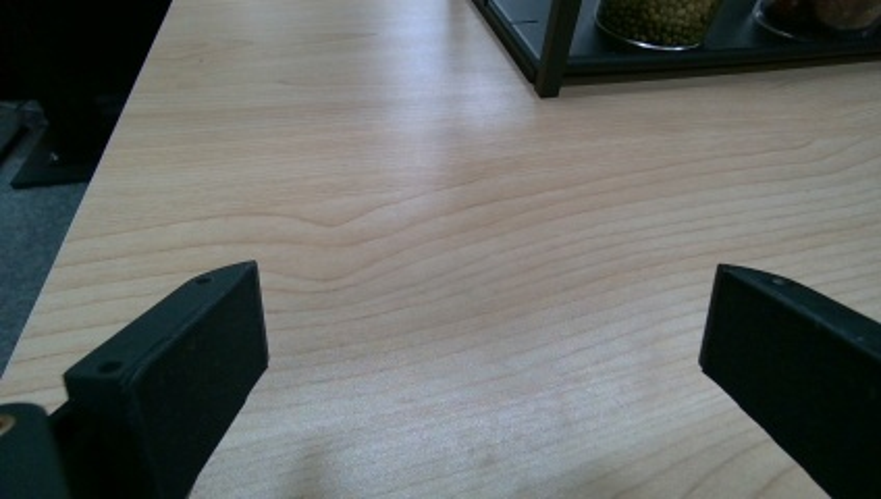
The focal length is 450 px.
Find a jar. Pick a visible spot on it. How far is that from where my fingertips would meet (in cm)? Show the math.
Where the fingertips would meet: pixel (478, 279), depth ≈ 11.4 cm
Jar: pixel (665, 25), depth ≈ 23.9 cm
Ahead = object depth - fingertip depth = 23.9 - 11.4 = 12.5 cm
Right of the fingertips ≈ 11.1 cm
Down from the fingertips ≈ -12.7 cm
Total distance = √(ahead² + right² + down²) = √(12.5² + 11.1² + (-12.7)²) = 21.0 cm
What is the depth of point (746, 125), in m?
0.216
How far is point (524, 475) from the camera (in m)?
0.109
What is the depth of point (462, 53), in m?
0.258
